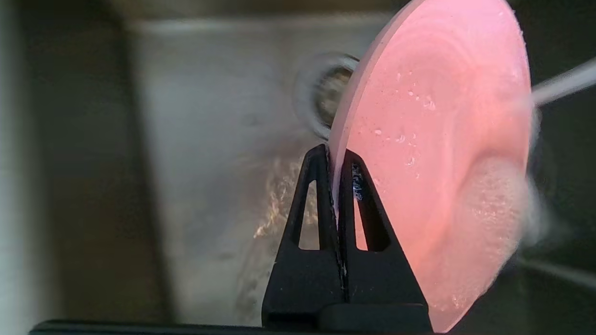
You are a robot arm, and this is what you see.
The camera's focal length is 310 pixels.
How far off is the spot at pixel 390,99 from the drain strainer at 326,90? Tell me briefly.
22.0cm or so.
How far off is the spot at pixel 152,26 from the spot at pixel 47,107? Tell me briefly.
19.1cm or so.
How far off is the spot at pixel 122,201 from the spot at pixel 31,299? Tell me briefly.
11.1cm or so.
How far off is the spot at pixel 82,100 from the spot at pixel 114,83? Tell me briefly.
6.5cm or so.
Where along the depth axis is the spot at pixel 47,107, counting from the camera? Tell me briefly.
I'd estimate 16.7cm.
